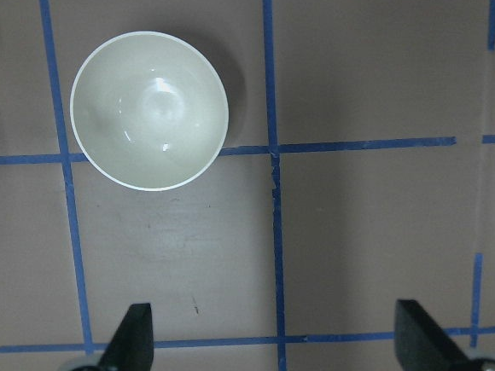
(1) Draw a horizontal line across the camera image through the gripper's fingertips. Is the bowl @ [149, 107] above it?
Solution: yep
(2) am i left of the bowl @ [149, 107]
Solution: nope
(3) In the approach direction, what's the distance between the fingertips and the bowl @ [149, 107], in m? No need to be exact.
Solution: 0.30 metres
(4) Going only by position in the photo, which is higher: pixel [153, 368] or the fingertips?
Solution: the fingertips
